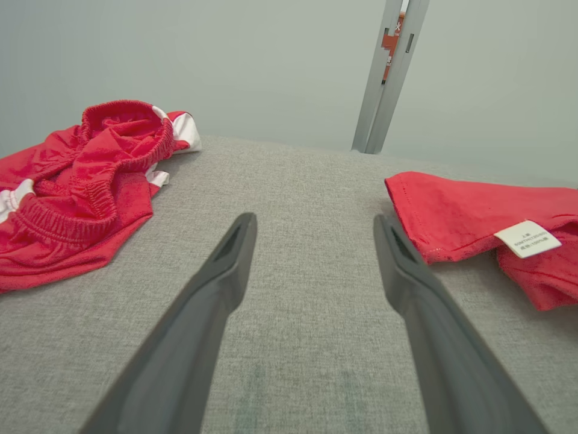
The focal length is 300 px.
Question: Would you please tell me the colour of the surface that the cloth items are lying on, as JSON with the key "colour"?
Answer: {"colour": "grey"}

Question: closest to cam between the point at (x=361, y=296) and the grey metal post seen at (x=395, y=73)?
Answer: The point at (x=361, y=296).

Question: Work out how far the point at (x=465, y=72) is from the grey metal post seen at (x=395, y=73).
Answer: 0.150 meters.

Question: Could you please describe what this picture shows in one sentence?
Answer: Two dark gripper fingers reach over a grey fabric-like surface with a crumpled red and white garment on the left and a piece of red cloth with a white label on the right, in front of a pale wall and a metal post.

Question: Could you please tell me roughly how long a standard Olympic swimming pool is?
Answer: 50 metres

